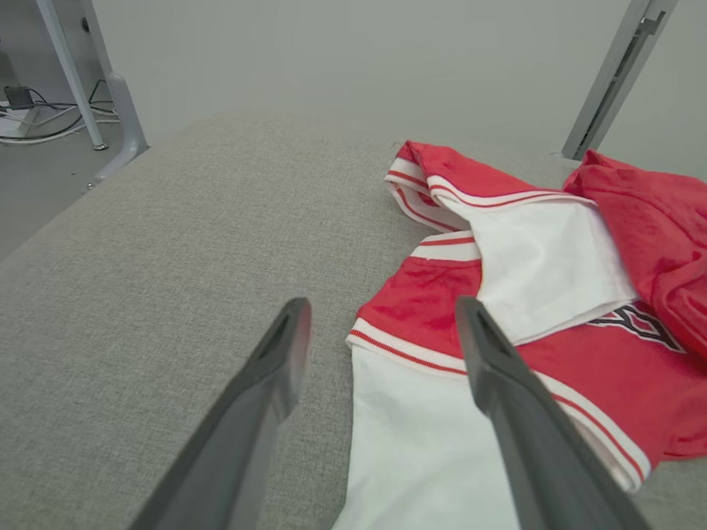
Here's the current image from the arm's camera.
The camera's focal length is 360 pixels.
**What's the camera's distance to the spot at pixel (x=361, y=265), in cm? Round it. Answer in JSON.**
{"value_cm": 24}

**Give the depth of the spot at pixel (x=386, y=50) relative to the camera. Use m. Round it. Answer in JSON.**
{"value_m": 0.68}

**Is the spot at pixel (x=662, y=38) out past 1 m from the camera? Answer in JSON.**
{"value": false}

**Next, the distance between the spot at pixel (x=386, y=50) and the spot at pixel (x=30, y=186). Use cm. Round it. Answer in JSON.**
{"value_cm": 98}

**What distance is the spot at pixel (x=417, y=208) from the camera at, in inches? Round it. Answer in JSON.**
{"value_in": 11}

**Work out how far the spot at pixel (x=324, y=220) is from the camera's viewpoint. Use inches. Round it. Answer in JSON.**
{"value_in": 11}

